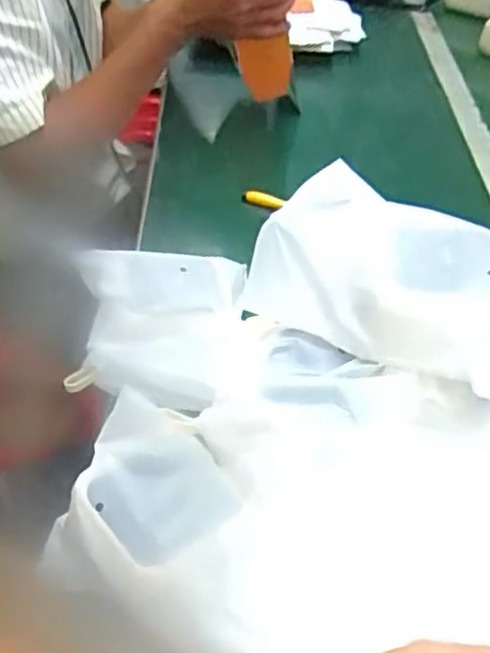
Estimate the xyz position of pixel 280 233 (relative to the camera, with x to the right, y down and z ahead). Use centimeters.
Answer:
(2.3, -5.9, 44.4)

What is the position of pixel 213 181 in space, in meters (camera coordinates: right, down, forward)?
(-0.035, -0.155, 0.757)

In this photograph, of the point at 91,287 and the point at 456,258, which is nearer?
the point at 456,258

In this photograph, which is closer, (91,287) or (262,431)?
(262,431)

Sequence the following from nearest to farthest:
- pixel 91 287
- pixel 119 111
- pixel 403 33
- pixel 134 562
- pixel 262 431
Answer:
1. pixel 134 562
2. pixel 262 431
3. pixel 91 287
4. pixel 119 111
5. pixel 403 33

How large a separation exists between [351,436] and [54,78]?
575 mm

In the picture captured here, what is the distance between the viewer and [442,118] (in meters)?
0.909

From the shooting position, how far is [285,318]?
1.474ft

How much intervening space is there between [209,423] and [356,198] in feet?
0.609

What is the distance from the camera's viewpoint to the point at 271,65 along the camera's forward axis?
85.7cm

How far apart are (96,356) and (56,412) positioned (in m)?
0.801

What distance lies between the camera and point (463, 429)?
0.440 metres

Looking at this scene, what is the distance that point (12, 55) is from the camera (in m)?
0.730

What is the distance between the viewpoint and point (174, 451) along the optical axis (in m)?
0.405

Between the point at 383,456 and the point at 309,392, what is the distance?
62 millimetres

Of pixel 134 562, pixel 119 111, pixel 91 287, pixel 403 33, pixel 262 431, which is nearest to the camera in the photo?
pixel 134 562

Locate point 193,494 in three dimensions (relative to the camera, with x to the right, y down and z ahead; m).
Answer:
(-0.031, 0.101, 0.384)

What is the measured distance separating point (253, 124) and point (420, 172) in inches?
9.11

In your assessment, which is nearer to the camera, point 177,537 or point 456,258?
point 177,537

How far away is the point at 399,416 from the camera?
0.421m

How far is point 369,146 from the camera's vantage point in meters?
0.927

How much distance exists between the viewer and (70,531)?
15.81 inches

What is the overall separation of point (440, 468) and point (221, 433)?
148 millimetres
